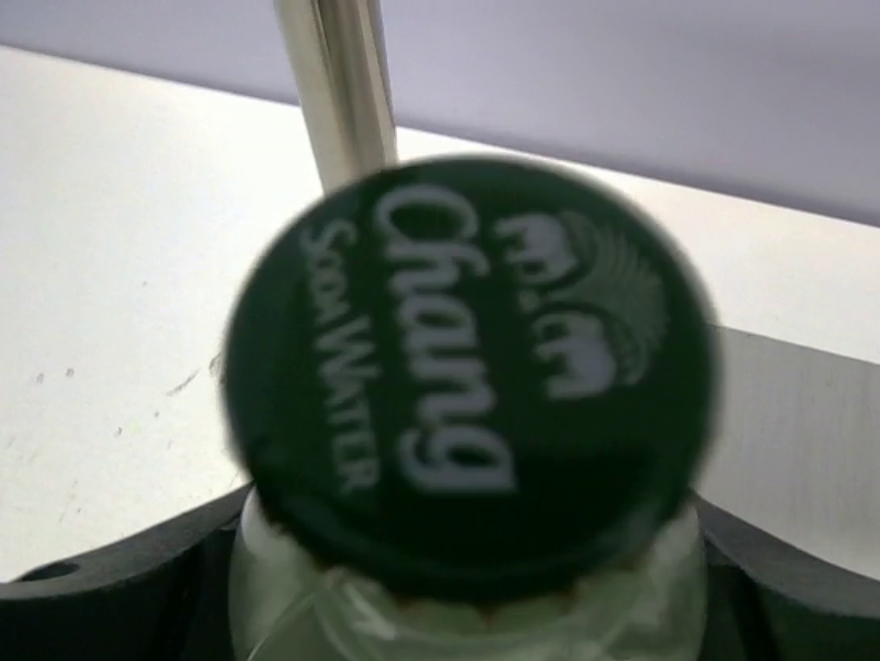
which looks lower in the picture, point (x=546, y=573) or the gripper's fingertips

point (x=546, y=573)

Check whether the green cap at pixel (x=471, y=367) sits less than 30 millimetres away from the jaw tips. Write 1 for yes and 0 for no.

0

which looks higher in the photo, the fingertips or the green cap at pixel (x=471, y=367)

the green cap at pixel (x=471, y=367)

